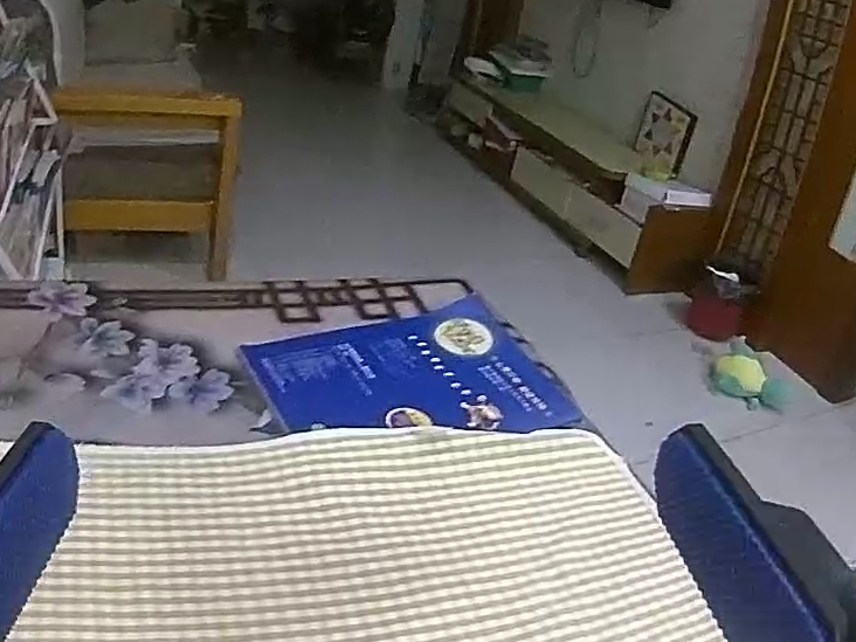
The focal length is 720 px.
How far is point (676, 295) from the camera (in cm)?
268.7
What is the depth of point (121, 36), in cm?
307.9
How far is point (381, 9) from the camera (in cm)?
509.1
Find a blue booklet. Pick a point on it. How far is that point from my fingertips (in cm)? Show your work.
Where the fingertips would meet: pixel (365, 420), depth ≈ 13.1 cm
Blue booklet: pixel (415, 371), depth ≈ 62.8 cm
Forward = object depth − fingertip depth = 62.8 − 13.1 = 49.7 cm
Right of the fingertips ≈ 4.3 cm
Down from the fingertips ≈ 8.7 cm
Distance = √(forward² + right² + down²) = √(49.7² + 4.3² + 8.7²) = 50.6 cm
